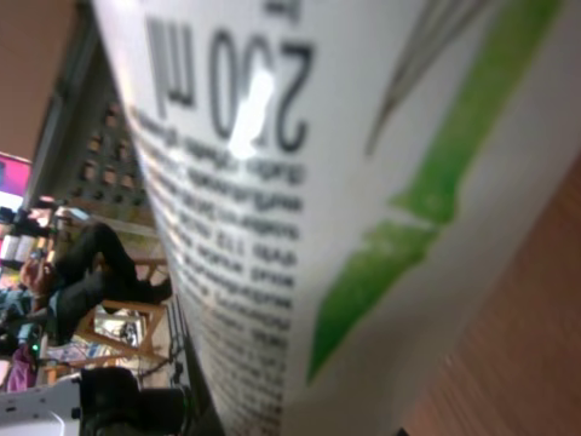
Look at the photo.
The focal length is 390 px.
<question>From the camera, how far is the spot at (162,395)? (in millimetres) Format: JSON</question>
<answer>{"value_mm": 501}</answer>
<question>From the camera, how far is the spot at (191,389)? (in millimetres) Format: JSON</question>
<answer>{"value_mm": 524}</answer>
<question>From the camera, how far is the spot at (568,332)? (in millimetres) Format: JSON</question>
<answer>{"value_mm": 249}</answer>
